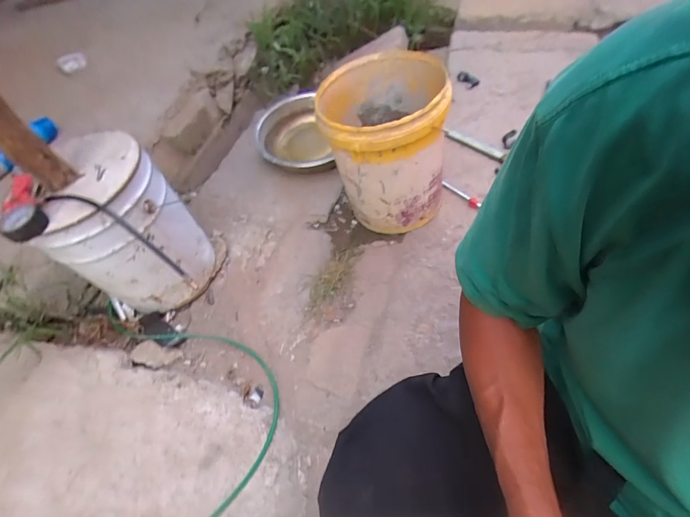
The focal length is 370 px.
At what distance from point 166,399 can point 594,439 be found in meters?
0.75

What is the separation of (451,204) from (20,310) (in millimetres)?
1156

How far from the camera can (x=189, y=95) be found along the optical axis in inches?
54.47

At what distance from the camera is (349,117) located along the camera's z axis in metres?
1.05

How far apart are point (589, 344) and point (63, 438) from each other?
0.90m

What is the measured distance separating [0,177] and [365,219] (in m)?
1.11

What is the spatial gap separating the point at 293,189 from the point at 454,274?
1.843 feet

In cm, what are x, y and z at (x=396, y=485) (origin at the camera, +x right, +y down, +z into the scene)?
(6.3, 27.5, 45.3)

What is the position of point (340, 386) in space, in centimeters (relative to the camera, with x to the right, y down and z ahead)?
(-1.1, 28.4, 83.0)

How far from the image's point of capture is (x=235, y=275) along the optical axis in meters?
1.06

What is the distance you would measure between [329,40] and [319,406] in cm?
180.9

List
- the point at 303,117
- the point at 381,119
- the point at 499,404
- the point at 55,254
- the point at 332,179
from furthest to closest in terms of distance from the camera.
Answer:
the point at 303,117
the point at 332,179
the point at 381,119
the point at 55,254
the point at 499,404

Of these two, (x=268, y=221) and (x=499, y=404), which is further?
(x=268, y=221)

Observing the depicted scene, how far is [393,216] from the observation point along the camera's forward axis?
1.01 meters

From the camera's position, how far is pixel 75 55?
1.54 meters

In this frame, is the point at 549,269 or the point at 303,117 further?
the point at 303,117

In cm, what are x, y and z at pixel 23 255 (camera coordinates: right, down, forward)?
(-79.1, -0.6, 92.3)

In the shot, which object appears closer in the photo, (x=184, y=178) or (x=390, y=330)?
(x=390, y=330)

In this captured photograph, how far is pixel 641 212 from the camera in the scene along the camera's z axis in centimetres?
20.5

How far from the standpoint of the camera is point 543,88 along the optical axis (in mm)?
1414

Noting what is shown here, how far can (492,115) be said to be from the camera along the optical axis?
1315 mm

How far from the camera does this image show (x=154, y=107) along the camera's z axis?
4.388 feet

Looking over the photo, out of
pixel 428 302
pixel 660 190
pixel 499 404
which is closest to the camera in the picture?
pixel 660 190
